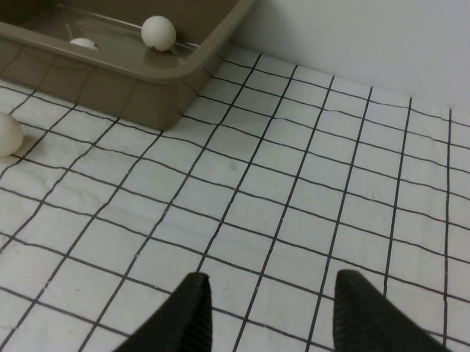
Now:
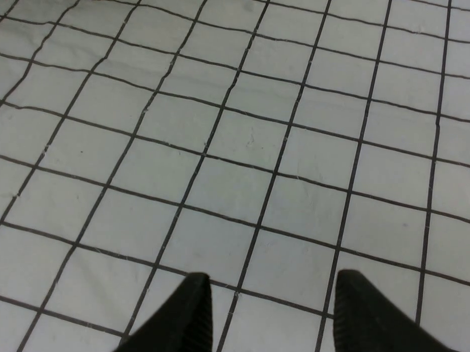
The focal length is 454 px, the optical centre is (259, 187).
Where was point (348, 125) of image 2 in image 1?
[310, 279]
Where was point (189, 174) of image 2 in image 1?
hidden
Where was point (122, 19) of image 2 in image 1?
[126, 170]
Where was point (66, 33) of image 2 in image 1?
[76, 179]
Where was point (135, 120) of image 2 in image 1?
[128, 262]
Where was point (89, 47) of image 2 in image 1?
[94, 193]
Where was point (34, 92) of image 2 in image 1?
[41, 230]
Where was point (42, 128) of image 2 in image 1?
[45, 265]
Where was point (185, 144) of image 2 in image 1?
[169, 288]
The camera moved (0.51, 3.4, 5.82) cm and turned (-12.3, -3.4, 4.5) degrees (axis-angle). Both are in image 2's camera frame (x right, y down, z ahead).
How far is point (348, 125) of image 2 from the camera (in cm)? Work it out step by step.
Same point in image 1: (310, 279)
Lens distortion: small
Without the rotation = (310, 279) rotated by (12.3, 3.4, -4.5) degrees = (340, 175)
Parallax in y = 175 - 125 = 50 px
Pixels from centre = 175 - 187 = -12 px
Depth = (focal length * move down - pixels from centre * move ahead) / parallax = (454 * 3.4 - (-12) * 5.82) / 50 = (1543.6 - (-69.84)) / 50 = 1613.44 / 50 = 32.3 cm
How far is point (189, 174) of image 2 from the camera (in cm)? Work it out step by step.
Same point in image 1: hidden, so can't triangulate
Estimated depth ~ 29.1 cm
